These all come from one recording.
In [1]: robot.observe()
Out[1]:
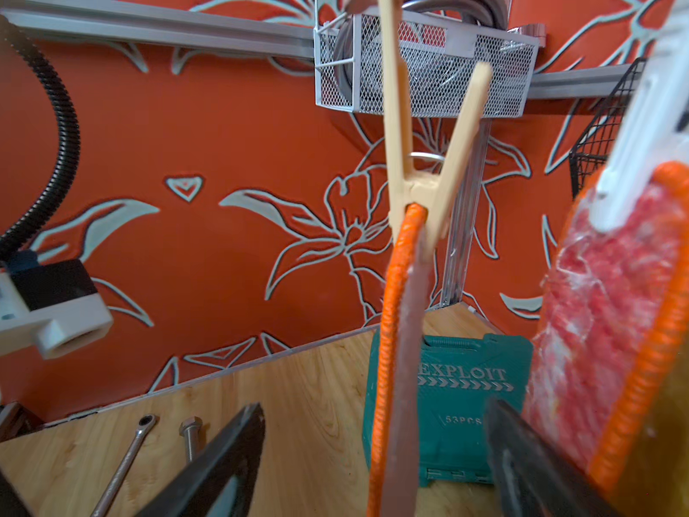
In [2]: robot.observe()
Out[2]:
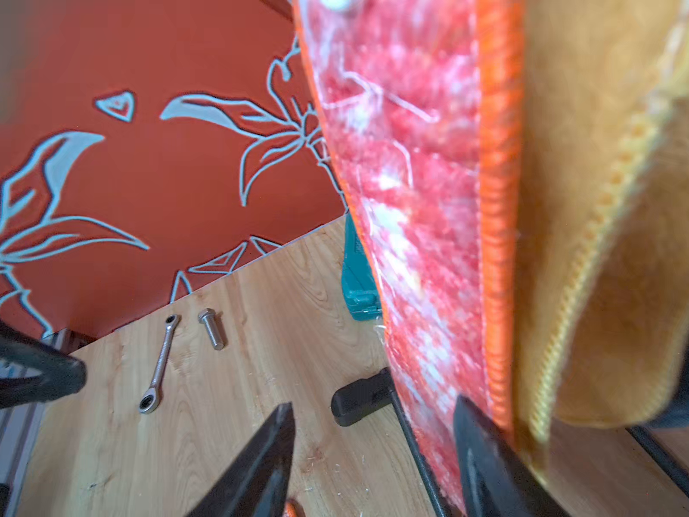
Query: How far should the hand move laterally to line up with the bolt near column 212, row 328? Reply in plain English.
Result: 0.233 m left.
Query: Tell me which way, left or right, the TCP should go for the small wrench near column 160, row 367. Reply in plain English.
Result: Left, as far as I can tell.
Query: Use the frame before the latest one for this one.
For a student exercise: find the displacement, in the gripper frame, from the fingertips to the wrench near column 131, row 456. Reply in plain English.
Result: That's 0.276 m left, 0.251 m down and 0.131 m forward.
